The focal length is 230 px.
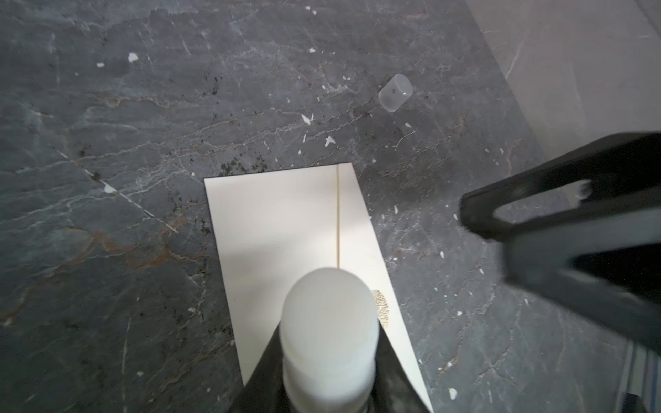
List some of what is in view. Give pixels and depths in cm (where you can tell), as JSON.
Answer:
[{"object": "white tube", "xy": [329, 340]}, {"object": "envelope", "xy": [279, 221], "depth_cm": 14.8}, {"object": "small clear cap", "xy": [395, 92]}]

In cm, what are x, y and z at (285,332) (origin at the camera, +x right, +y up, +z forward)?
(-0.9, -2.7, 4.8)

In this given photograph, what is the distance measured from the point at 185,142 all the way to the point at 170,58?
0.057m

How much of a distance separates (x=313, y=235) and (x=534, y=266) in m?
0.114

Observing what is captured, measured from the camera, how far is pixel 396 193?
211mm

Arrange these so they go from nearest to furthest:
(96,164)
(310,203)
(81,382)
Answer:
1. (81,382)
2. (96,164)
3. (310,203)

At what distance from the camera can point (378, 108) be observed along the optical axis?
9.41 inches

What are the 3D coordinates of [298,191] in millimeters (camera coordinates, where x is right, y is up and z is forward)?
(-22, 3, 161)

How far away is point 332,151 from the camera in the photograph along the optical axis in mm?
189

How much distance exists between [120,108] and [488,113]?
1.514 feet

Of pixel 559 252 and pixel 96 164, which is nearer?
pixel 559 252

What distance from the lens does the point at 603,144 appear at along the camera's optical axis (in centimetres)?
10.7

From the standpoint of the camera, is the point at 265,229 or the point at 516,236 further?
the point at 265,229

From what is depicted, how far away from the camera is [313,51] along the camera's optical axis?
0.710 feet

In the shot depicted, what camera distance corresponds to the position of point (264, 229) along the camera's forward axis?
14.2 centimetres

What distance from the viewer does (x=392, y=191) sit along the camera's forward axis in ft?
0.685

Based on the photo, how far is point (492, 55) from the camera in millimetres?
495

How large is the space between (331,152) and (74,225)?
0.150m
